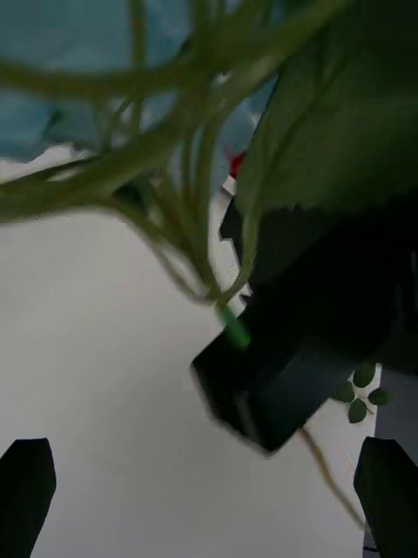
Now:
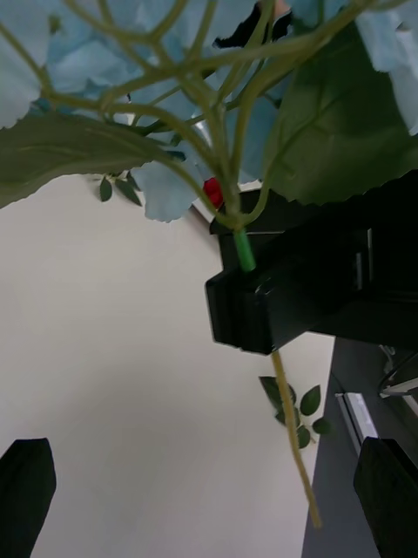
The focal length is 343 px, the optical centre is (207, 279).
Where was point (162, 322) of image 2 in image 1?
[197, 319]
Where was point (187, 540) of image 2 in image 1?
[246, 531]
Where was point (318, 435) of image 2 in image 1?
[375, 406]
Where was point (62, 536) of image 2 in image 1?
[129, 545]
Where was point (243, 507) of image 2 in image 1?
[300, 492]
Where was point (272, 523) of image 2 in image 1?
[331, 502]
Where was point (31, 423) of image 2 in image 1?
[85, 448]
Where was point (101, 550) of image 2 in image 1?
[166, 552]
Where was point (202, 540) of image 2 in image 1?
[261, 529]
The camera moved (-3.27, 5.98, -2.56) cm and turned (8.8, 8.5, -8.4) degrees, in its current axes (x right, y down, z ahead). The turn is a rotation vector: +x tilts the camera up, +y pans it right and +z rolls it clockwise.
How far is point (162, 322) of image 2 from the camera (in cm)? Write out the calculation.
Same point in image 1: (197, 319)
Lens distortion: small
Without the rotation = (197, 319) rotated by (-8.8, -8.5, 8.4) degrees = (134, 369)
Parallax in y = 369 - 322 = 47 px
Pixels from centre = 369 - 279 = 90 px
Depth = (focal length × move down - pixels from centre × move ahead) / parallax = (343 × 5.98 - 90 × (-2.56)) / 47 = (2051.14 - (-230.4)) / 47 = 2281.54 / 47 = 48.5 cm
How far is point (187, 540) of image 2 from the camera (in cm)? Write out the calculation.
Same point in image 1: (246, 531)
Lens distortion: too large to triangulate
Depth ≈ 34.7 cm
